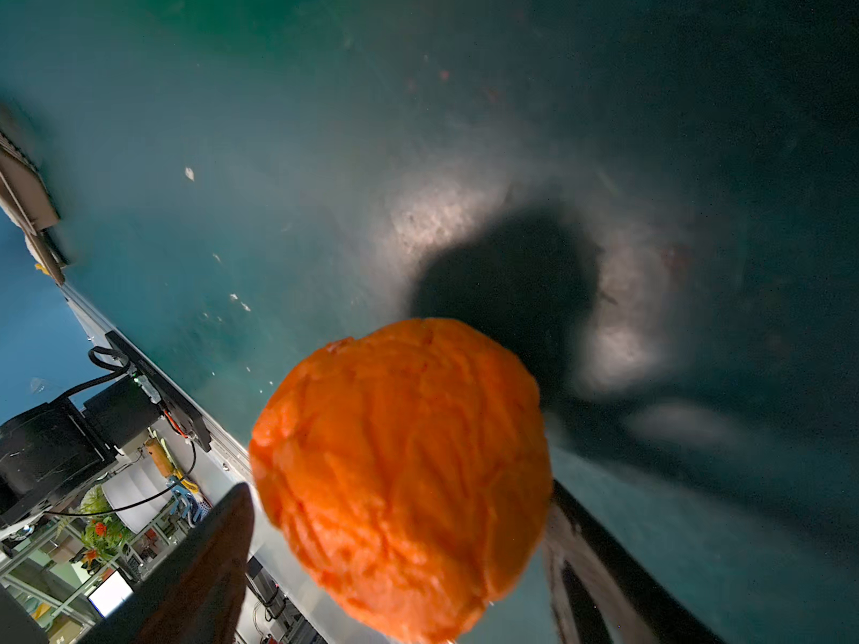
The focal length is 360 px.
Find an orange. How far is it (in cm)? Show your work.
Pixel: (402, 463)
Opposite edges: (307, 571), (521, 363)
Size in the image = √((521 - 307)² + (571 - 363)²) = 298 px
Physical size ≈ 6.2 cm
Distance from the camera = focal length × physical size / size in the image = 360 × 6.2 / 298 = 7.5 cm
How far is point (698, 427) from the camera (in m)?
0.078
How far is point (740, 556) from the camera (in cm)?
8.7
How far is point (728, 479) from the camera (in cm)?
8.0
